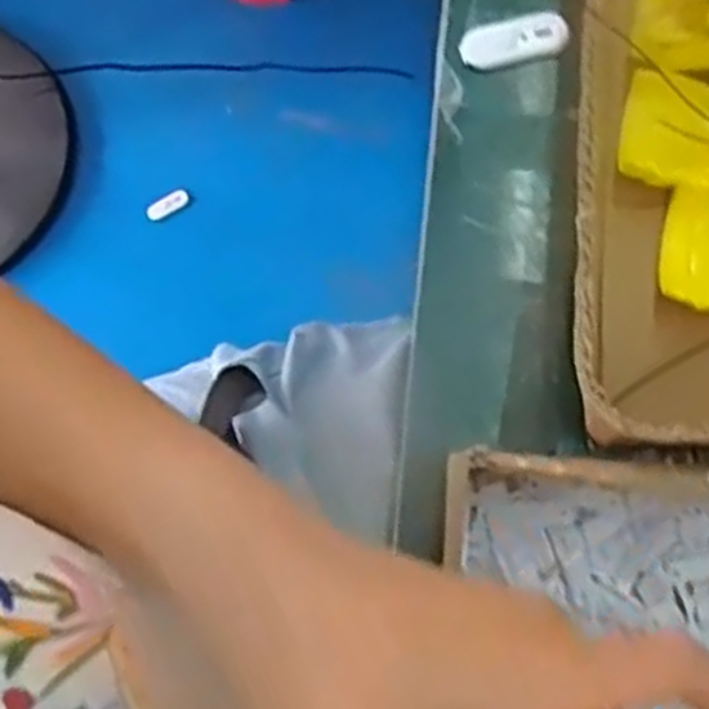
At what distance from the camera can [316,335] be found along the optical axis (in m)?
0.613

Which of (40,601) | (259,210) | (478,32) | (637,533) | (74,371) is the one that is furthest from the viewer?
(259,210)

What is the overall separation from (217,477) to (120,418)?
0.123 ft

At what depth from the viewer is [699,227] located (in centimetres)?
38.9

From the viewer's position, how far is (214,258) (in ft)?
4.163

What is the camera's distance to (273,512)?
294 mm

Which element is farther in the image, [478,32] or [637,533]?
[478,32]

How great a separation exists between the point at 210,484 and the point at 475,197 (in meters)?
0.191

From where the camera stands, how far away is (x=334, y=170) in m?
1.197

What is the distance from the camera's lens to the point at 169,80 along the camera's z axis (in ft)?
3.638

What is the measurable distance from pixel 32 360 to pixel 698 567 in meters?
0.256

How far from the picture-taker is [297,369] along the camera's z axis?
599mm

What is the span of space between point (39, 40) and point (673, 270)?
115.7 cm

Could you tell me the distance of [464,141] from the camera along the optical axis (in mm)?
441

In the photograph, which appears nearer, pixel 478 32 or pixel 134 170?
pixel 478 32

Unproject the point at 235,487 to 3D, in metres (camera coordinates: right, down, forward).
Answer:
(-0.034, 0.038, 0.301)

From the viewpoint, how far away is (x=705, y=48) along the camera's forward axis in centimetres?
38.5

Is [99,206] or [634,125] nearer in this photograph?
[634,125]

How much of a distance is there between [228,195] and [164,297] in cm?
16.5

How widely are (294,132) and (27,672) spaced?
0.989 meters

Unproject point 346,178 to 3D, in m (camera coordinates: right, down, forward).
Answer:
(-0.010, -0.216, 1.201)

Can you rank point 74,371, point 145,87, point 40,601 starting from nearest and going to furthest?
point 40,601 < point 74,371 < point 145,87

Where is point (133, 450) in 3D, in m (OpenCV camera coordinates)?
(-0.065, 0.028, 0.310)
